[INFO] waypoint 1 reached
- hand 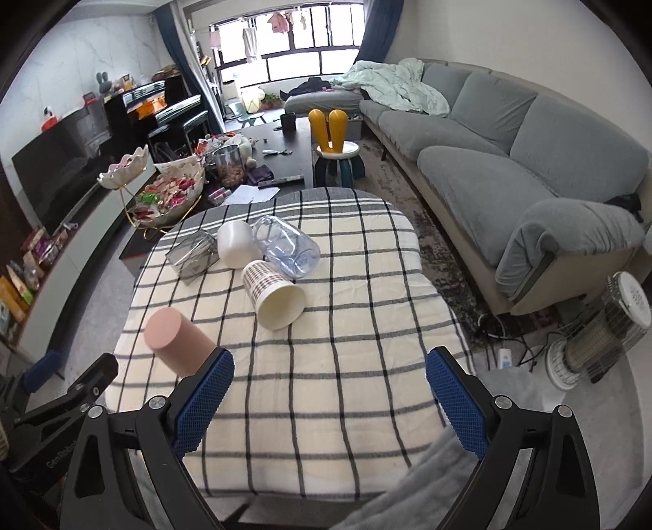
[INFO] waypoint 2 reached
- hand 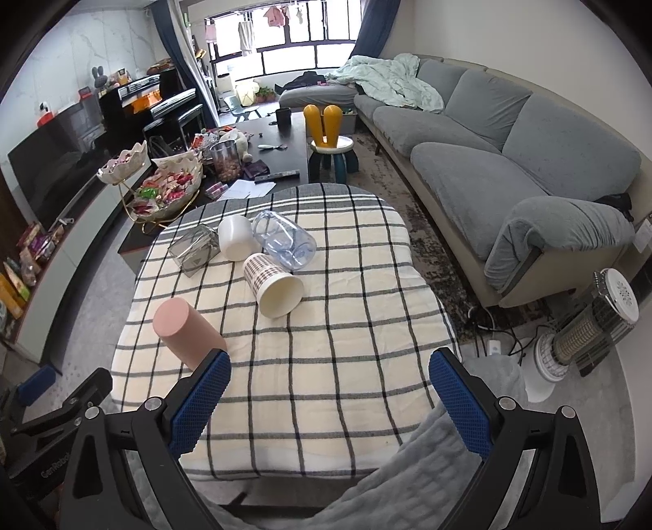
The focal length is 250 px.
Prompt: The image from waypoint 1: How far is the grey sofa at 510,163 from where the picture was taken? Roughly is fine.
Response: About 36 inches.

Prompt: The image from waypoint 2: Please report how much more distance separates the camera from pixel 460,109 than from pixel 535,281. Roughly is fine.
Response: About 30 inches.

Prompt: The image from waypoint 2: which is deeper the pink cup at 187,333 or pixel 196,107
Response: Pixel 196,107.

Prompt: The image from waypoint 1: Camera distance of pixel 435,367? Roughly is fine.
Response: About 4 inches.

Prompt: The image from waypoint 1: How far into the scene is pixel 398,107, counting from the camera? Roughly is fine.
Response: About 57 inches.

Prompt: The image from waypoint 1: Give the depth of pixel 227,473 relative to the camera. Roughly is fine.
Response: About 9 inches.

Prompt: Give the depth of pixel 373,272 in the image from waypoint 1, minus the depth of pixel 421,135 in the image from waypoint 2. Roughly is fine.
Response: -26 inches.

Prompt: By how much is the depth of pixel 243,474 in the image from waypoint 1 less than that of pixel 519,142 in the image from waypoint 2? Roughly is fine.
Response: 26 inches.

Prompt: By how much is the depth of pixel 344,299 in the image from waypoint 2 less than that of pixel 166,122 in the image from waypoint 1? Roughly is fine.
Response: 49 inches.

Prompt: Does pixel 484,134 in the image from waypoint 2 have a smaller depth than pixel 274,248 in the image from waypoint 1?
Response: Nope.

